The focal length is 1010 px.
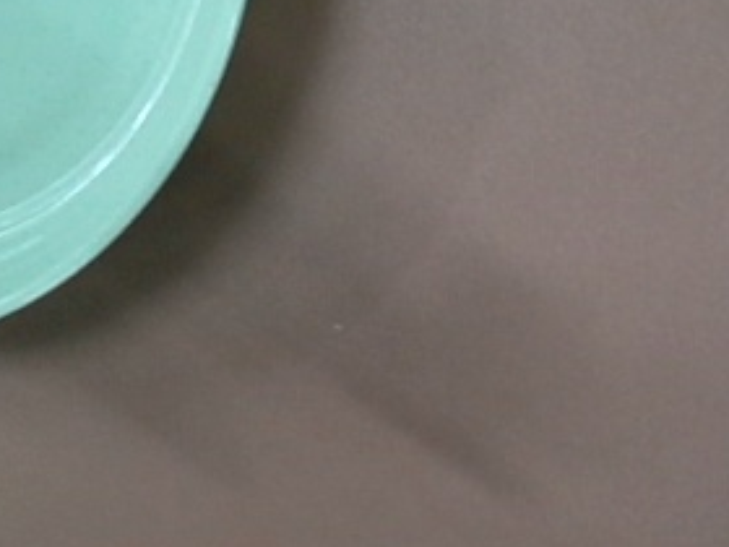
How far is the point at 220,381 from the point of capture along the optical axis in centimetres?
23.8

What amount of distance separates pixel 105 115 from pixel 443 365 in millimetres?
89

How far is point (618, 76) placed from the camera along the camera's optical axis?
0.203 meters

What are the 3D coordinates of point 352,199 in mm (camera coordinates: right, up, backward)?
(-2, 16, -223)

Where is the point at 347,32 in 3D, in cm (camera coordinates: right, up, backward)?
(-0.3, 4.9, -21.7)

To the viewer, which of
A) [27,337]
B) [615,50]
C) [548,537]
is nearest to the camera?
[615,50]

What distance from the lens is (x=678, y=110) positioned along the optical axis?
0.201 metres

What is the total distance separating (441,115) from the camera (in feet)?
0.704

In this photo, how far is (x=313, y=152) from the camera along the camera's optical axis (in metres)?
0.223

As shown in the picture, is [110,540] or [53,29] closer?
[53,29]

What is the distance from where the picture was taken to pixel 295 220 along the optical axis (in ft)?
0.744

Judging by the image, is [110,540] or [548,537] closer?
[548,537]

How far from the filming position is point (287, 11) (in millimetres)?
219

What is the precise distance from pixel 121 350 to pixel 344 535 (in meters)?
0.067

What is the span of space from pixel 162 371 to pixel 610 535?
0.109 metres

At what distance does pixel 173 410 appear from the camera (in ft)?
0.797

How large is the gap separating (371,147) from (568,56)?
0.046 metres

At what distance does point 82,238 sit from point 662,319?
0.119 metres

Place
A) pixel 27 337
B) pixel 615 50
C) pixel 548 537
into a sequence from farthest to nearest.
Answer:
pixel 27 337, pixel 548 537, pixel 615 50

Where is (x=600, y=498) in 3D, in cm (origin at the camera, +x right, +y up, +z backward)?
(5.3, -5.1, -21.9)

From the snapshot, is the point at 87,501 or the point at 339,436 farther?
the point at 87,501

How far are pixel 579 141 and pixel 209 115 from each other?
0.261ft

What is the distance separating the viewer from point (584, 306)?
21.3 cm
